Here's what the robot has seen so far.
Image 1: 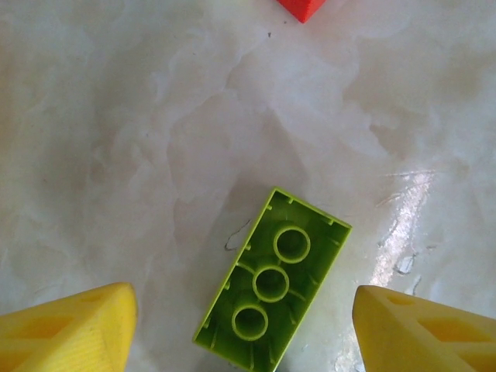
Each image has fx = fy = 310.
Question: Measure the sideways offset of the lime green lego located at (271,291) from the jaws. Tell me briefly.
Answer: Roughly 1 centimetre to the right.

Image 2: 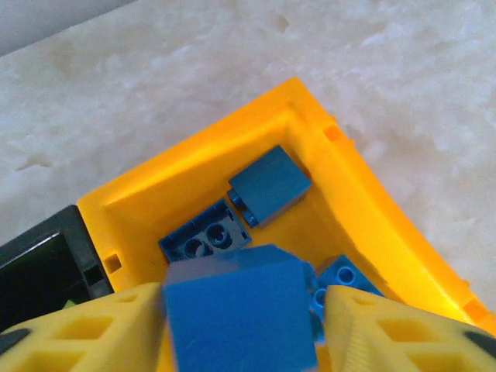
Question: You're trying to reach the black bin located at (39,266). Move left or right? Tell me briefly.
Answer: My answer: left.

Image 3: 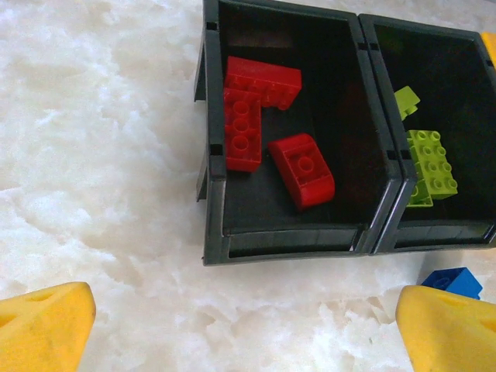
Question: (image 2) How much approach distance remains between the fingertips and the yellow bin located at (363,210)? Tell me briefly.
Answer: Roughly 5 centimetres.

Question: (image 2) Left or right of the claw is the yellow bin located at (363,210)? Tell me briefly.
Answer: Right for the yellow bin located at (363,210).

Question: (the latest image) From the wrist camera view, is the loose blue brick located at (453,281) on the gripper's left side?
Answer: No.

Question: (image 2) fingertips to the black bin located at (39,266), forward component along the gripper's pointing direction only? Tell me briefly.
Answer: 5 centimetres from the fingertips.

